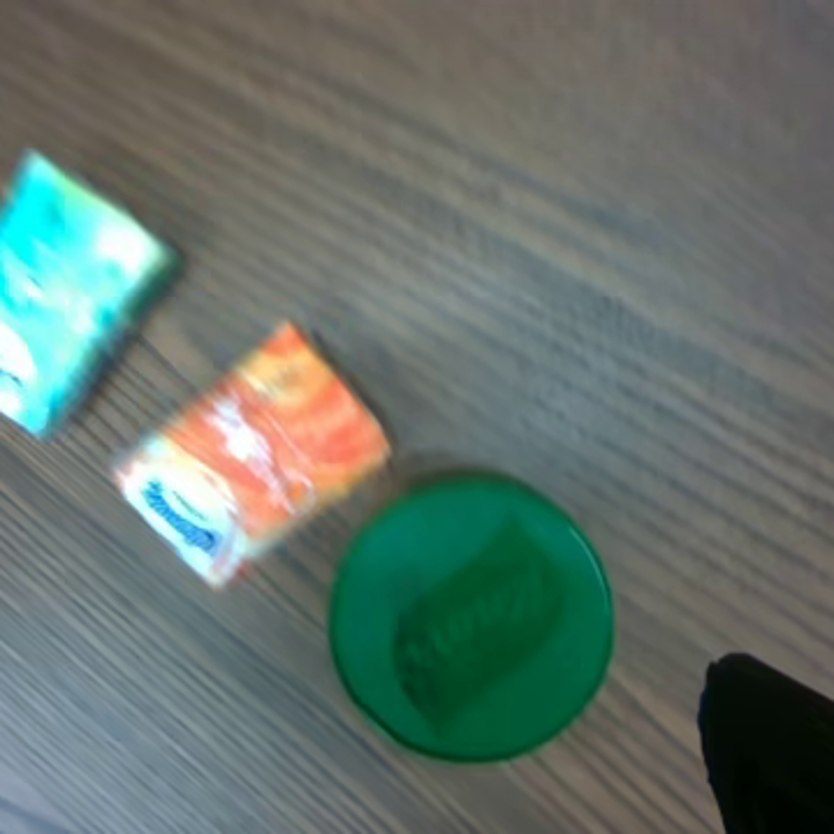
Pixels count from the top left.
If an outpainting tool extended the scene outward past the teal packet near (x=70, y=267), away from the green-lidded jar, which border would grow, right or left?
left

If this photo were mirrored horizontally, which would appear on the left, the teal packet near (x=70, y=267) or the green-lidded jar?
the green-lidded jar

